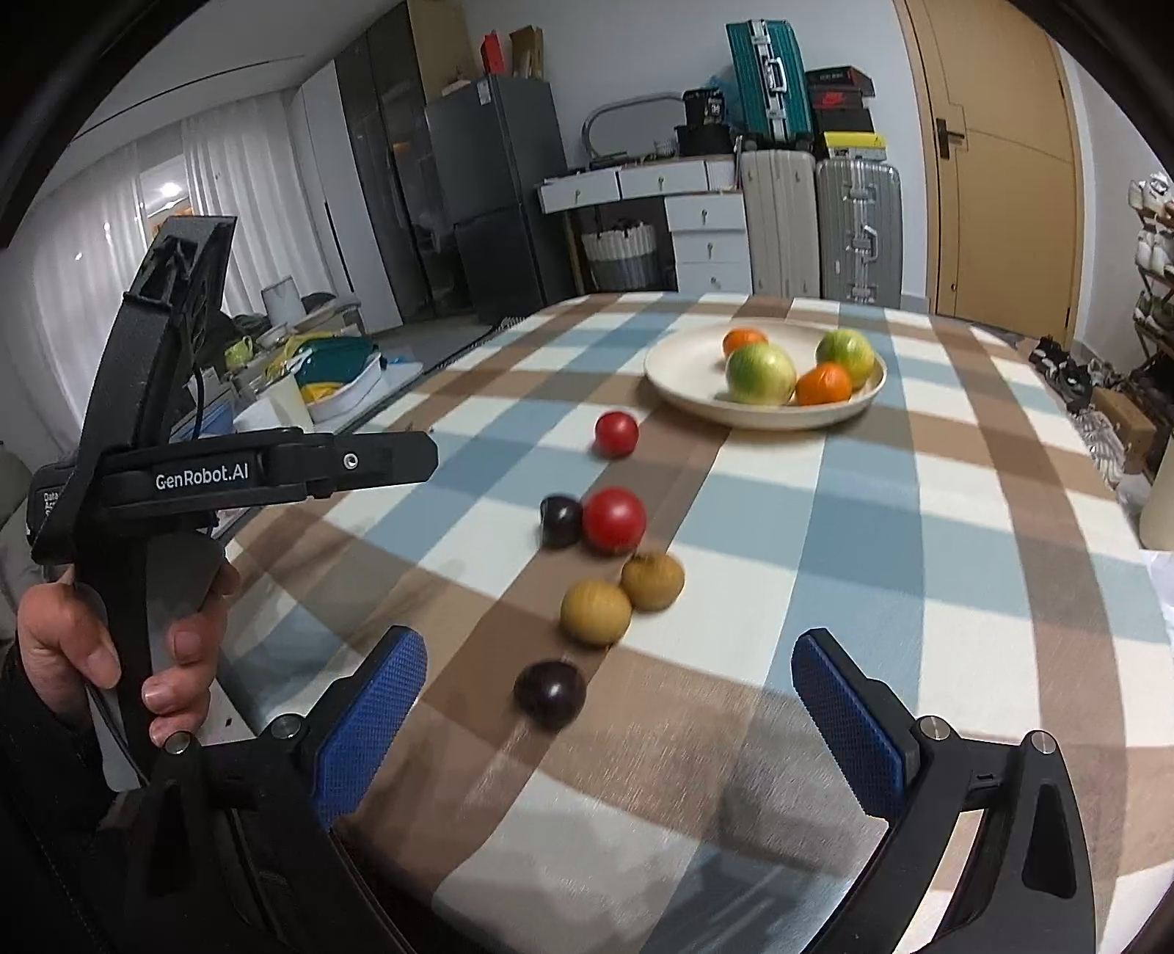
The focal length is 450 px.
How much is the width of the red tomato at (613, 511)?
Answer:
0.03 m
How far away does the orange at (825, 385) sit from the point where this was shot?
a: 0.03 m b: 0.27 m c: 0.13 m d: 0.06 m
Answer:
b
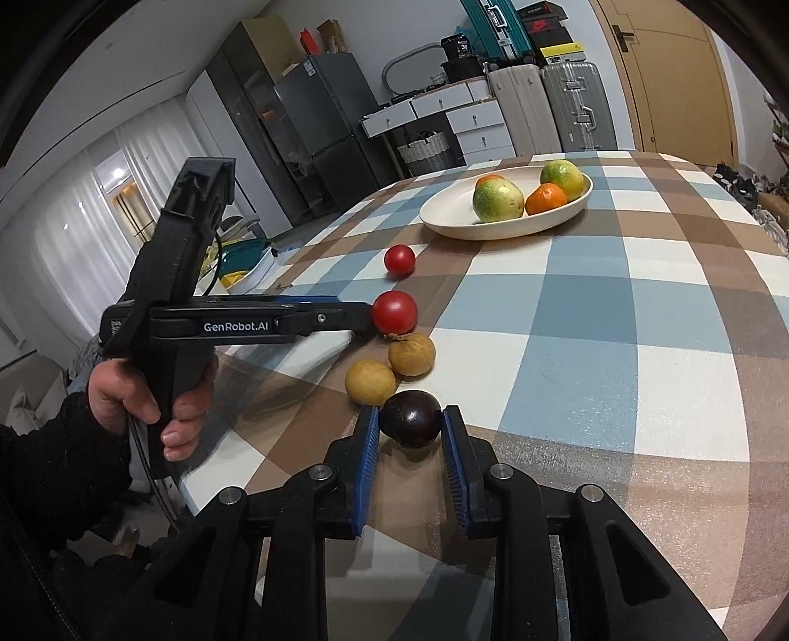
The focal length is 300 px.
How far away does the plate at (448, 212) sit from the point where this was shot?
a: 0.54 m b: 0.34 m
Answer:
b
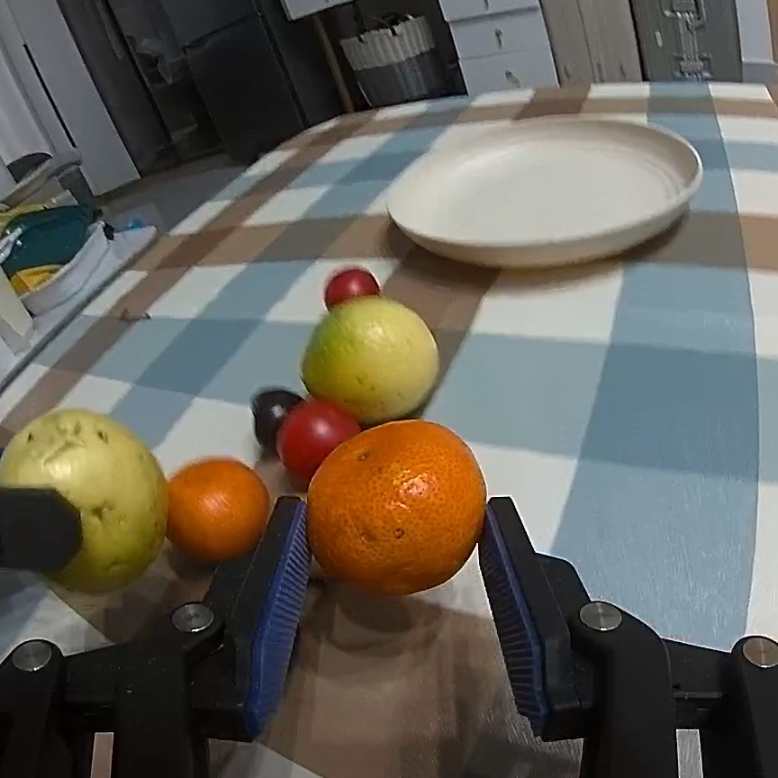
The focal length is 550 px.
How far away does the plate at (549, 192) sit from the point where this was shot?
a: 0.12 m b: 0.20 m c: 0.07 m d: 0.33 m
Answer:
d
